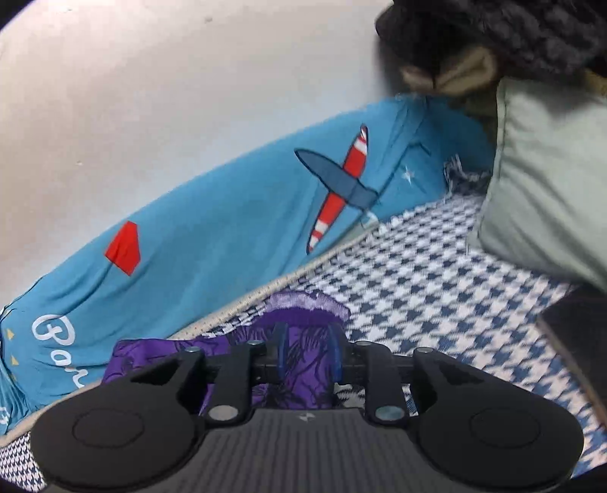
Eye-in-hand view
Need to know the nearer one: the point at (82, 331) or the point at (160, 187). Tell me briefly. Answer: The point at (82, 331) sits closer.
Report the depth value at the point at (303, 136). A rough figure will do. Tell me briefly. Answer: 39 cm.
How far is the point at (109, 207) from where the picture was taken? A rough figure will do. Tell me briefly. Answer: Somewhere near 37 cm.
Estimate depth: the point at (179, 136). A rough figure will do. Tell me briefly. Answer: 39 cm, roughly.
The point at (179, 136) is how far from the point at (110, 120)? A rough figure will do. Tell me briefly. Answer: Roughly 12 cm.
How far would I have to move to get from the point at (109, 207) to the point at (160, 187) in a straight line? A rough figure will do. Tell me briefly. Answer: I get 9 cm.
